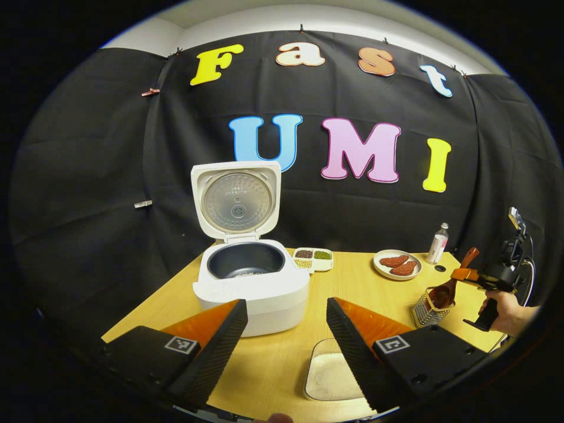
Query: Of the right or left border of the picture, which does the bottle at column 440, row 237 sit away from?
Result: Left
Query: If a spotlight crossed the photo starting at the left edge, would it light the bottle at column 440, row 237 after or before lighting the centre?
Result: After
